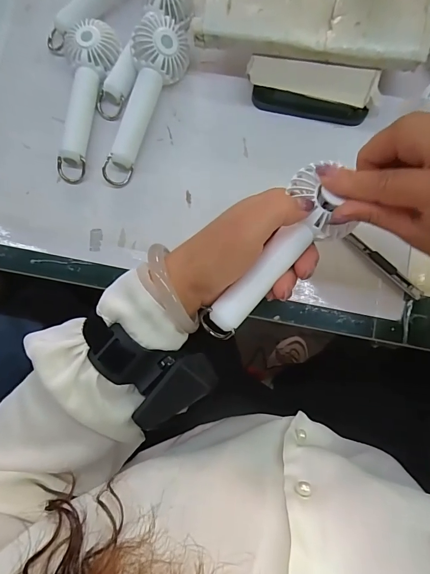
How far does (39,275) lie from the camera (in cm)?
37.4

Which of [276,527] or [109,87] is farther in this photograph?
[109,87]

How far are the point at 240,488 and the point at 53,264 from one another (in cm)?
27.8

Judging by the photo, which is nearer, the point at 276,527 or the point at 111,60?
the point at 276,527

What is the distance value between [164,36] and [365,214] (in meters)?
0.264

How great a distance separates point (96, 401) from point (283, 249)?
6.76 inches

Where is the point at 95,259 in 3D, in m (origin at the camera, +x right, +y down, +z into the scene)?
(-0.122, -0.028, 0.370)

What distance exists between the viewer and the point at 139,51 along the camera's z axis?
353 mm

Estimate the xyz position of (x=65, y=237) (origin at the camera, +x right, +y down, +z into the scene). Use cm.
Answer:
(-15.4, -5.1, 37.5)

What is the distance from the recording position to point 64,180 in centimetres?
37.5

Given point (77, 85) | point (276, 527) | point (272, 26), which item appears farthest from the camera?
point (77, 85)

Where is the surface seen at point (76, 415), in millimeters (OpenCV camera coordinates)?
(-97, 90, 256)

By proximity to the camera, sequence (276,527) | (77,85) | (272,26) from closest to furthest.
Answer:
(276,527), (272,26), (77,85)

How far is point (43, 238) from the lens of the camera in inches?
14.90

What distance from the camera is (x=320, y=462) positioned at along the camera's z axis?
0.247m

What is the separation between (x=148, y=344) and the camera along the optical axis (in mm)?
257

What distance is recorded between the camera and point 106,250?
1.213ft

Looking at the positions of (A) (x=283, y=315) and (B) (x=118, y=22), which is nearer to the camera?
(A) (x=283, y=315)

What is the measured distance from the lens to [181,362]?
0.256 meters

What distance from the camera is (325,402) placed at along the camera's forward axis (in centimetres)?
69.8

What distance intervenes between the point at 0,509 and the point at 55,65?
1.358 feet

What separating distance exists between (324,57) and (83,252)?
0.295m

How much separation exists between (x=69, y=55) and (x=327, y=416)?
68.4cm
